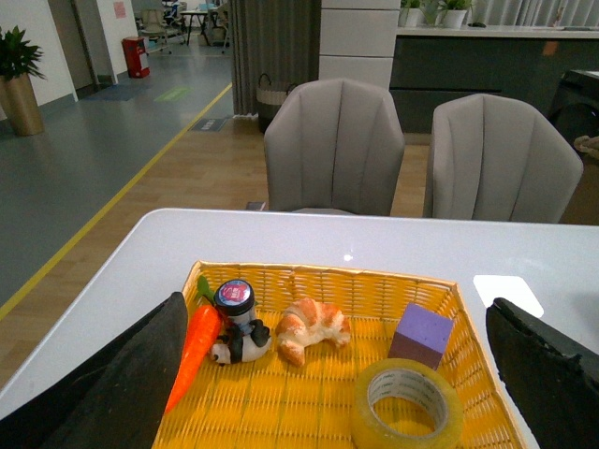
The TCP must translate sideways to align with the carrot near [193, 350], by 13 centimeters to the left.
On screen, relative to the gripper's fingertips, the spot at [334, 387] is lower.
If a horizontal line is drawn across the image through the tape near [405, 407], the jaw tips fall above it.
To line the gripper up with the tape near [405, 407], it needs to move 11 centimeters to the right.
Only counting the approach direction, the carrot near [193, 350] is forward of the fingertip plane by 23 centimeters.
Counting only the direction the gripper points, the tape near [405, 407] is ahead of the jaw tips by 19 centimeters.
